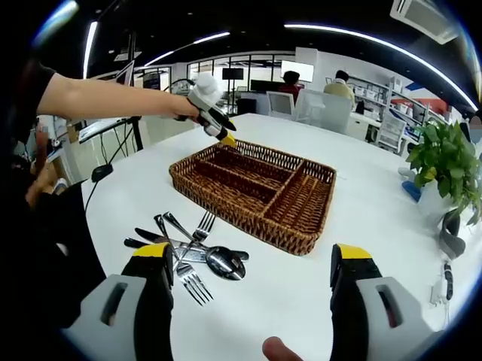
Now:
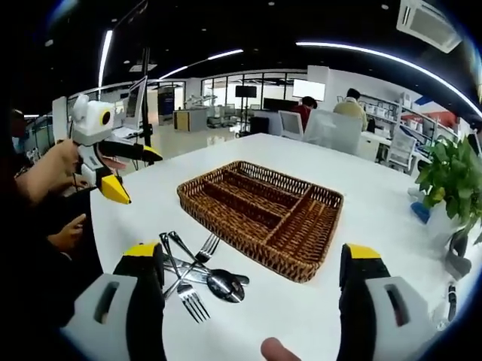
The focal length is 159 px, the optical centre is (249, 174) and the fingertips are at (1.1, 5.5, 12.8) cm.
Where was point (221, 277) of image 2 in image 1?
[220, 255]
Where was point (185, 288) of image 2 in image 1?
[184, 268]
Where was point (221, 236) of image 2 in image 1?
[216, 213]
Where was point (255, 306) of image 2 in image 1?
[256, 282]
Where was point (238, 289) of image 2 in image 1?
[238, 266]
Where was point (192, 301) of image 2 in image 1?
[193, 283]
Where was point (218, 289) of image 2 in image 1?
[217, 267]
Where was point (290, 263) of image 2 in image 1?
[289, 235]
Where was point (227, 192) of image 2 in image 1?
[219, 168]
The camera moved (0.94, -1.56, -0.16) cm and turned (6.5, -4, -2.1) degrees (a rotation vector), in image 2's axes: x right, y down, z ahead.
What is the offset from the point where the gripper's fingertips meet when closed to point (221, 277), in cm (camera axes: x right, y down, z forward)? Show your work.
In image 1: (220, 255)
Lens distortion: too large to triangulate
Depth by eye ≈ 20.8 cm
Right of the camera ≈ -4.3 cm
Down from the camera ≈ 16.2 cm
From the fingertips = (right, down, depth) - fingertips = (-4.3, 16.2, 20.8) - (1.1, 5.5, 12.8) = (-5.4, 10.7, 8.0) cm
If I closed now, would that point be between the fingertips? no
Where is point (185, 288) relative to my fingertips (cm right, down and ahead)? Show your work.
In image 1: (184, 268)
Lens distortion: too large to triangulate
Depth by eye ≈ 18.2 cm
Right of the camera ≈ -9.7 cm
Down from the camera ≈ 17.4 cm
From the fingertips = (right, down, depth) - fingertips = (-9.7, 17.4, 18.2) - (1.1, 5.5, 12.8) = (-10.8, 11.9, 5.4) cm
If I closed now, would that point be between the fingertips? no
